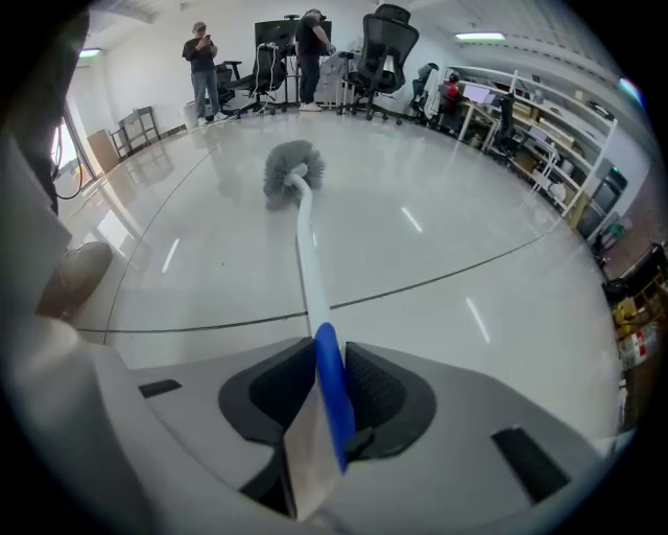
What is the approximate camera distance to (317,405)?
0.354 feet

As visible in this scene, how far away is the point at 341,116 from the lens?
1141mm

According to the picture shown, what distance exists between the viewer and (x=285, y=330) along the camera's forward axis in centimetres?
14.5

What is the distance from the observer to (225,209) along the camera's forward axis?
236 mm

